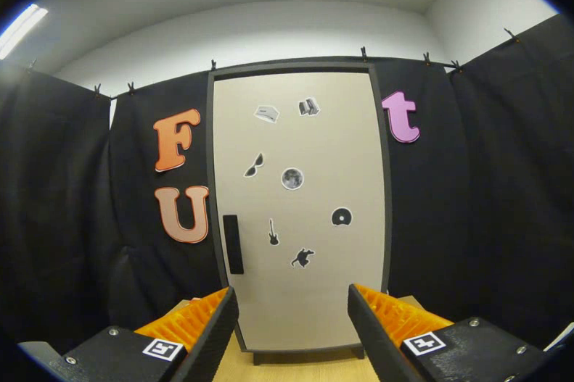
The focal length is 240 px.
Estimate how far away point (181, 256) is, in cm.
96.5
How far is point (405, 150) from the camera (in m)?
0.92
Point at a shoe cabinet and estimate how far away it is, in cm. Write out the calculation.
Location: (297, 211)
Endpoints: (218, 216), (385, 205)
Size in the image = sqrt((385 - 218)^2 + (216 - 205)^2) = 167 px
Actual size: about 33.4 cm
Distance from the camera = focal length * actual size / size in the image = 240 * 33.4 / 167 = 48.0 cm
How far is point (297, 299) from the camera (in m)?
0.47
